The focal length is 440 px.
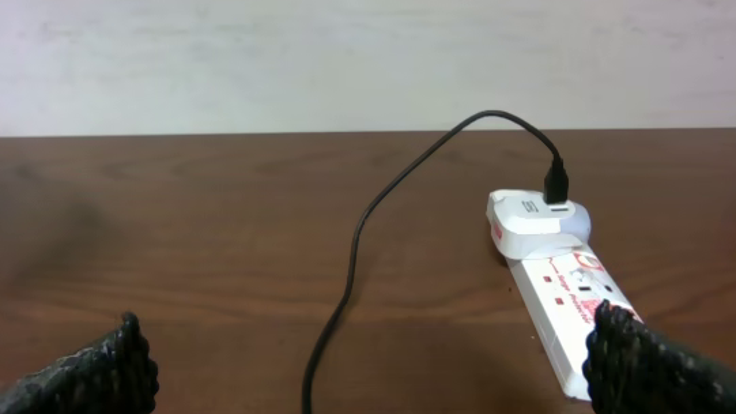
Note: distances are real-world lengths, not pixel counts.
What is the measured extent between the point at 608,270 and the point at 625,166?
209 mm

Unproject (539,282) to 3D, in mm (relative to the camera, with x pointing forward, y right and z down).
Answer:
(314, 121, 53)

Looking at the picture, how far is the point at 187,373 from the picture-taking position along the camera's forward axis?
0.932 ft

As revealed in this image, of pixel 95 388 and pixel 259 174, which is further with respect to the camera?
pixel 259 174

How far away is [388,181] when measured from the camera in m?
0.496

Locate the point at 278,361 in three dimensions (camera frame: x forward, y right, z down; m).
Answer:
(0.292, -0.059, 0.102)

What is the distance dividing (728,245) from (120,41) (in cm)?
69.7

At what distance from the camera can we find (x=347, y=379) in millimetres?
279

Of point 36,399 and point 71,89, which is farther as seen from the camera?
point 71,89

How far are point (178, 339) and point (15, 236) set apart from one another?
244mm

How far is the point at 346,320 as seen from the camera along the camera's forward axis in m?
0.322

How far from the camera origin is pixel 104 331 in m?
0.315

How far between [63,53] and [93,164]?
0.153m

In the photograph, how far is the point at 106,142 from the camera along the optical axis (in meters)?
0.602

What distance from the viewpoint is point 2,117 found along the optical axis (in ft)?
1.983

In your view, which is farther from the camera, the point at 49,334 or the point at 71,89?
the point at 71,89

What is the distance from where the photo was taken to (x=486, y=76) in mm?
575
